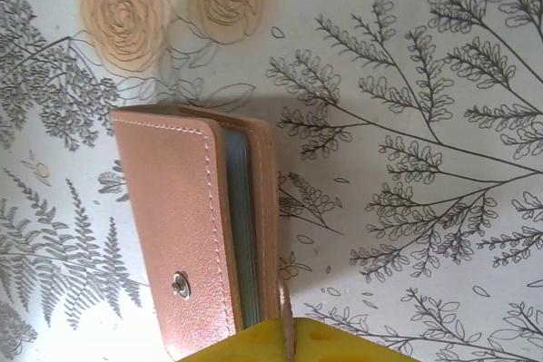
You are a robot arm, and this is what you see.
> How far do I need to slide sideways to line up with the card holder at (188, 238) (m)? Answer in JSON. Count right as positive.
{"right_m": -0.032}
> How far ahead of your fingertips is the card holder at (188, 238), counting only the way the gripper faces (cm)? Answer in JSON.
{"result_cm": 2.8}
